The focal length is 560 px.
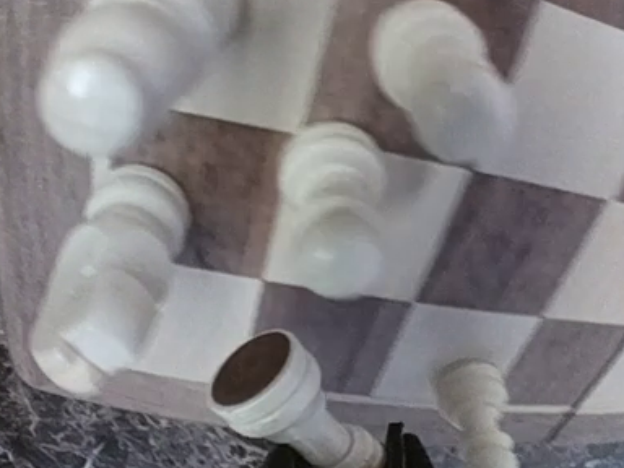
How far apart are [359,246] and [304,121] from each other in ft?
0.090

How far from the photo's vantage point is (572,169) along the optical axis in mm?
90

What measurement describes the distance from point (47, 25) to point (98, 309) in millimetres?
44

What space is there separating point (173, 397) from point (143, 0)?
0.327 ft

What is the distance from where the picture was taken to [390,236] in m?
0.098

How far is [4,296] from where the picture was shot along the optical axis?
0.107 metres

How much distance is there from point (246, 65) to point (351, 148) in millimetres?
20

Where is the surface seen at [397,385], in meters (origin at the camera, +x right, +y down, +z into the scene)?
(0.019, 0.035, 0.123)

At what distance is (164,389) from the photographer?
0.123m

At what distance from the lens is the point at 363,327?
11.1 cm

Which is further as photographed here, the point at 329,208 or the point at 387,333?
the point at 387,333

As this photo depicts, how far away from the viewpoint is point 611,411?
13.9 centimetres

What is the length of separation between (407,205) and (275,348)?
0.034m

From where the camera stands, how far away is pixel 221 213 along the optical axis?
9.4cm

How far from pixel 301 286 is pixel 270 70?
42mm

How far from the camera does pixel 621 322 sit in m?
0.115

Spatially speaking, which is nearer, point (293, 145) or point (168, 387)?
point (293, 145)

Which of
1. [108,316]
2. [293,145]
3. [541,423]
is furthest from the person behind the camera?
[541,423]

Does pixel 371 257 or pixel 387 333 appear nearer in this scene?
pixel 371 257

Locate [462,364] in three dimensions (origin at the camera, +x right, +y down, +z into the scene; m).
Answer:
(0.033, 0.030, 0.120)

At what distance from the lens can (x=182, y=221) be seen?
90mm

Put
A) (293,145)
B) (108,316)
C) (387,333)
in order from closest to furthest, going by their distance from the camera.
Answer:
(108,316), (293,145), (387,333)

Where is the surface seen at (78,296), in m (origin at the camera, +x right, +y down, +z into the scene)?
(-0.029, 0.008, 0.066)
